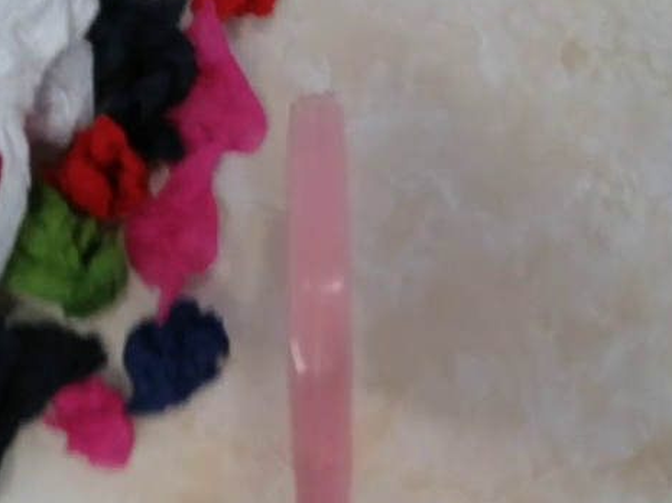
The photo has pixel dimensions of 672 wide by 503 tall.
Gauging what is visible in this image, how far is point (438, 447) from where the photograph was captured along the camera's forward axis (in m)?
0.30

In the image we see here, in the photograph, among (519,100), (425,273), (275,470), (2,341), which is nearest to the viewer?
(2,341)

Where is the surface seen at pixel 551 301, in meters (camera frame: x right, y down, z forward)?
(0.099, 0.023, 0.333)

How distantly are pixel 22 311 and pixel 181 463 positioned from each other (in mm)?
79

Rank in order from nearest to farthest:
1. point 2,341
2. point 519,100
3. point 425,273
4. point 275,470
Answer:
point 2,341 < point 275,470 < point 425,273 < point 519,100

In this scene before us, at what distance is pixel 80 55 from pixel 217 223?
80 millimetres

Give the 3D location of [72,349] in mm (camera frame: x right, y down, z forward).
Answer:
(-91, 34, 246)

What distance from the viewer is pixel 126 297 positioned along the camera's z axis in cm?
26.2

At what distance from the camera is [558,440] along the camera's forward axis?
0.33m

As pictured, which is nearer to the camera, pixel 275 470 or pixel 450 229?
pixel 275 470

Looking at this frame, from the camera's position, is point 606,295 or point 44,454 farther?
point 606,295

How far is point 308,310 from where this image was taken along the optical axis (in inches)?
4.23

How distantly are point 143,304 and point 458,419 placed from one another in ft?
0.46

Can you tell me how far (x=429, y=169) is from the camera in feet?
1.04

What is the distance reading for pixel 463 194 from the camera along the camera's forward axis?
32.2cm

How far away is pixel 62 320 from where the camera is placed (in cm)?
25.1

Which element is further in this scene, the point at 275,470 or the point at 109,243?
the point at 275,470

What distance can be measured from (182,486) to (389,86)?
0.18 m

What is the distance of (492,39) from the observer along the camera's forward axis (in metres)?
0.34

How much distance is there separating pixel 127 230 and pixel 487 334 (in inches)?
6.26

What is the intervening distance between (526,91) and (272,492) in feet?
0.71

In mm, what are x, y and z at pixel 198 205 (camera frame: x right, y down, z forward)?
(-51, -17, 273)

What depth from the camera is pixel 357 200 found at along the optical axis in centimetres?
30.3
